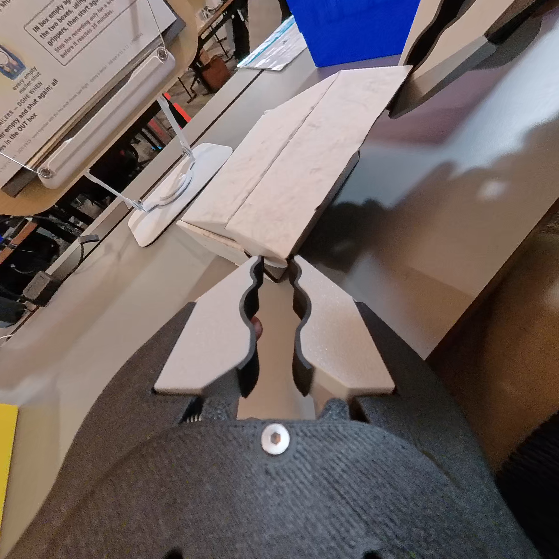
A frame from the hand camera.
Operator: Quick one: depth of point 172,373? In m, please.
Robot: Roughly 0.067m.
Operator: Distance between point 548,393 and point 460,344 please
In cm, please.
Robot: Roughly 5.3cm.
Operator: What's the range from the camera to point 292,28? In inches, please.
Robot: Roughly 22.9in.
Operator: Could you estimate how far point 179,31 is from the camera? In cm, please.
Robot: Roughly 28.4cm.
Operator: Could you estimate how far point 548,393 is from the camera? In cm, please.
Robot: Roughly 15.1cm.
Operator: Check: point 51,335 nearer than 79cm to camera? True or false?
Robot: True.
